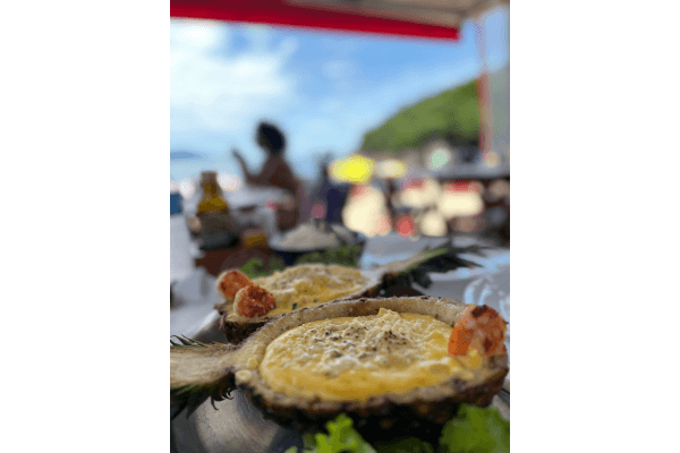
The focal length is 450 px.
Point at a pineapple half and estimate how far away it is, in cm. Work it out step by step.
Position in the image: (345, 365)
Endpoints: (170, 372), (506, 360)
Apparent span = √((506 - 170)² + (372 - 360)²) = 336 px
Actual span ≈ 24.7 cm
Distance = focal length · actual span / apparent span = 450 · 24.7 / 336 = 33.1 cm
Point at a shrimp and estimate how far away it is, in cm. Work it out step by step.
Position in the image: (478, 332)
Endpoints: (449, 341), (507, 323)
Apparent span = √((507 - 449)² + (341 - 323)²) = 61 px
Actual span ≈ 4.4 cm
Distance = focal length · actual span / apparent span = 450 · 4.4 / 61 = 32.5 cm
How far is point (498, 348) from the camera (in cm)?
32.2
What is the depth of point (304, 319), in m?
0.412
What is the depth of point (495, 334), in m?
0.322
